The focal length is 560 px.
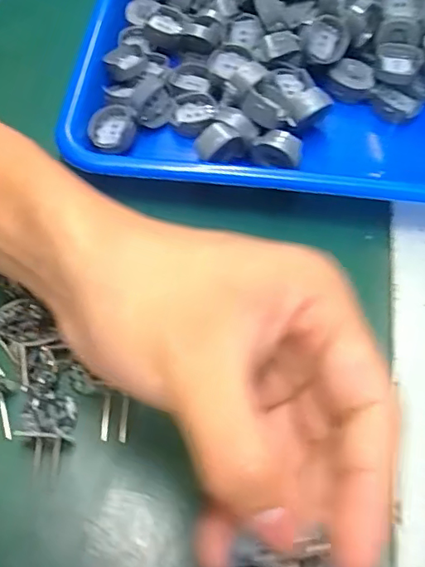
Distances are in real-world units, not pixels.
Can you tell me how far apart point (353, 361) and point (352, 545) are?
4.7 centimetres

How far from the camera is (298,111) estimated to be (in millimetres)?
319

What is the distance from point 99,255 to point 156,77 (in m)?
0.202

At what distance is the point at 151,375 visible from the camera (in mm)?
160

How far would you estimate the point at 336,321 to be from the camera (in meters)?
0.173

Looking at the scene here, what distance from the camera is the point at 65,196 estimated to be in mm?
197

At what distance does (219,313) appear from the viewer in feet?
0.545

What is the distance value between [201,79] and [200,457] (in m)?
0.263

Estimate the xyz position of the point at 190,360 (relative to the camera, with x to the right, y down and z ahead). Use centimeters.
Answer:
(-0.7, 2.0, 15.8)

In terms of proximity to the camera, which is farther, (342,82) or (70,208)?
(342,82)

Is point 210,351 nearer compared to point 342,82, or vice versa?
point 210,351

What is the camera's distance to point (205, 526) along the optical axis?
0.167 m

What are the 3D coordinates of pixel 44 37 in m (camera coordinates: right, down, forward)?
(-0.177, -0.260, 0.543)

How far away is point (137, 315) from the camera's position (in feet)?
0.543

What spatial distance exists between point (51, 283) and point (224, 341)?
0.238 feet

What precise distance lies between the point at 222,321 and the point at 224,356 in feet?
0.037

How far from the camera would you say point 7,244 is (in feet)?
0.691

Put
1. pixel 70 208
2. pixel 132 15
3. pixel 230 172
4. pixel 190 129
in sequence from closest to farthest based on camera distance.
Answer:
pixel 70 208 < pixel 230 172 < pixel 190 129 < pixel 132 15

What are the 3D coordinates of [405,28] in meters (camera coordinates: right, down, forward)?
(0.118, -0.158, 0.343)

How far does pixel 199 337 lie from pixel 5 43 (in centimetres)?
51.7

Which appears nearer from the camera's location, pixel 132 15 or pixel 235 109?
pixel 235 109

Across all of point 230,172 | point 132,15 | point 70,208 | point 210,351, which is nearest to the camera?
point 210,351

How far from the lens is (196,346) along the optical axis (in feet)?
0.525
